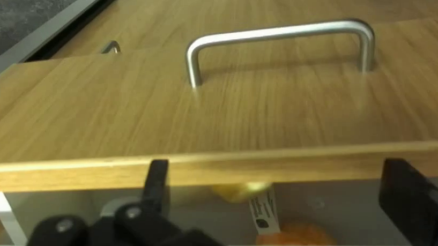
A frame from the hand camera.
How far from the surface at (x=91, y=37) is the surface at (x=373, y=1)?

409 mm

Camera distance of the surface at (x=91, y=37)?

582 mm

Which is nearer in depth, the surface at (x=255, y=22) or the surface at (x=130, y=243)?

The surface at (x=130, y=243)

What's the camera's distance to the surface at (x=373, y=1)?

563 mm

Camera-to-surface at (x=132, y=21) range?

639 mm

